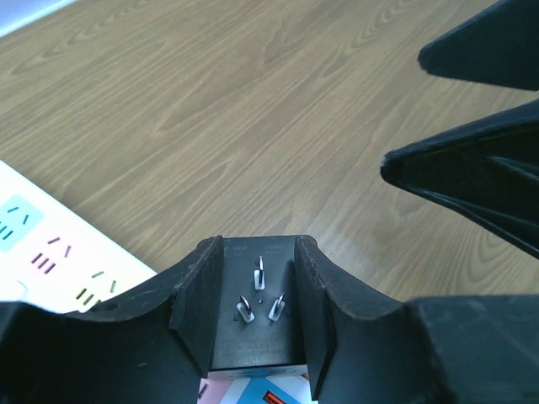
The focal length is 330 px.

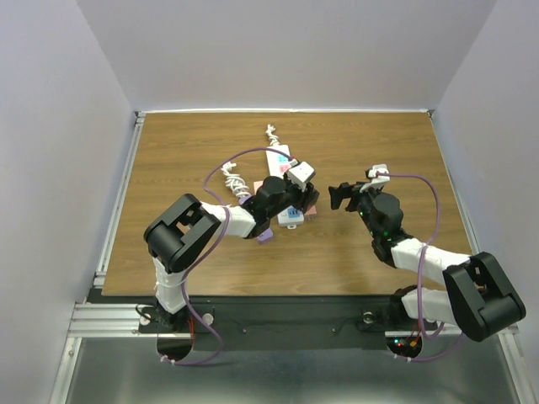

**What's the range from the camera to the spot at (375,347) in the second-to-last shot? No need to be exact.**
5 cm

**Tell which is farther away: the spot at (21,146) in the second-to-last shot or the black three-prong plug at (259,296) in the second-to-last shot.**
The spot at (21,146) in the second-to-last shot

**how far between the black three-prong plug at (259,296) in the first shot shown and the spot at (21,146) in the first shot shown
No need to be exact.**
28 cm

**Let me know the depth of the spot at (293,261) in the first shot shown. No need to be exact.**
16 cm

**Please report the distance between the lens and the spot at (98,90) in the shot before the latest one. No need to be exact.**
32 cm

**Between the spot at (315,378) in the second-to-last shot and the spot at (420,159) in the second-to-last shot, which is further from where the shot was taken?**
The spot at (420,159) in the second-to-last shot

